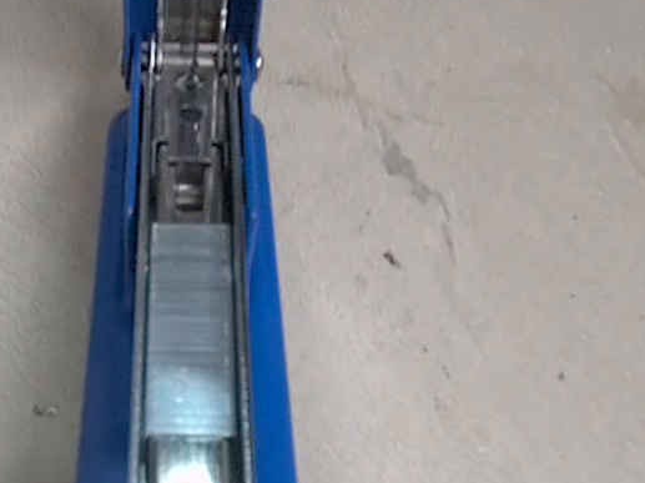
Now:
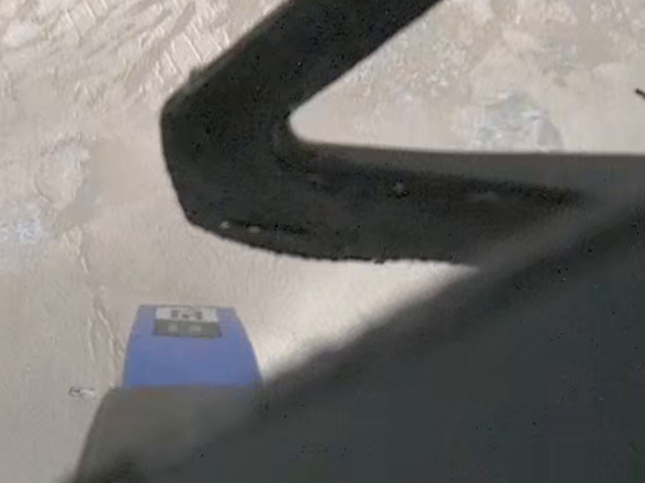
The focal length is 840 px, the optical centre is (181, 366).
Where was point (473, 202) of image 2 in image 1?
moved
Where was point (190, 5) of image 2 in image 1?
out of view
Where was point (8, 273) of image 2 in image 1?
out of view
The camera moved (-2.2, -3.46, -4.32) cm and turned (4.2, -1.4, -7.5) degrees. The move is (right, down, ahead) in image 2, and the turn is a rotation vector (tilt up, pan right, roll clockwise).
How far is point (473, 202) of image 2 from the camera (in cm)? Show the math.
In image 1: it moved, so can't triangulate
Depth ~ 10.0 cm
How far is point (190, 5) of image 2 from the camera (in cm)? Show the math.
In image 1: out of view, so can't triangulate
Depth ~ 26.7 cm
